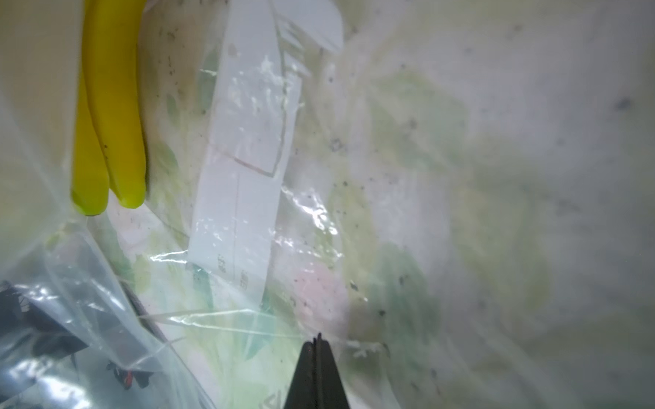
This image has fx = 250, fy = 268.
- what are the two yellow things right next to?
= a white strip
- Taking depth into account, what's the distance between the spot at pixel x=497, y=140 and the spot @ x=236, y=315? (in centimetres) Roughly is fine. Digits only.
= 15
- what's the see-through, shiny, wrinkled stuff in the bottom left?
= clear plastic film
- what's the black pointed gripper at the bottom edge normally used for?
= It's used to grab and hold objects.
